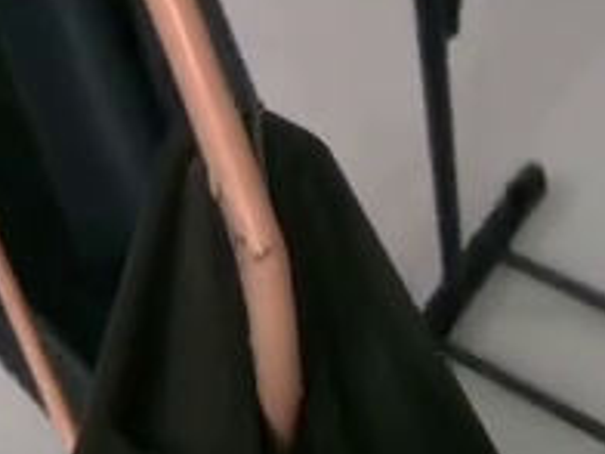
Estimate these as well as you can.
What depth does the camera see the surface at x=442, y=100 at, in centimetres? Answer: 92.5 centimetres.
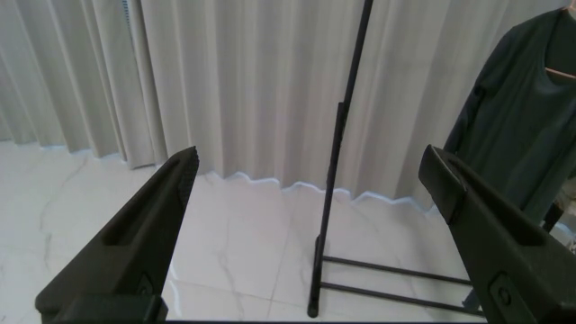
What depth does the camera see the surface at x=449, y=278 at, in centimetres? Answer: 123.7 centimetres.
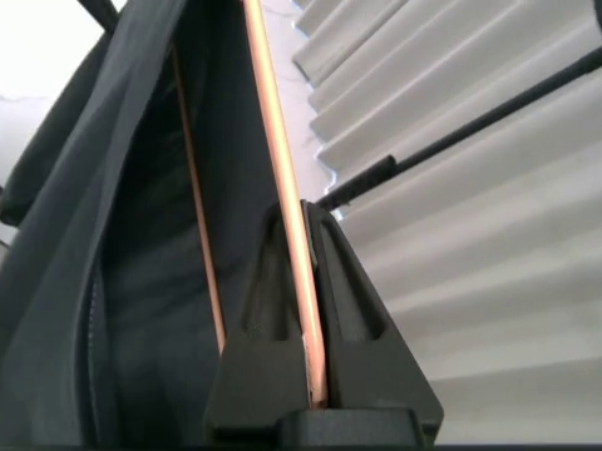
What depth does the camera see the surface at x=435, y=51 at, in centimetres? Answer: 150.0 centimetres.
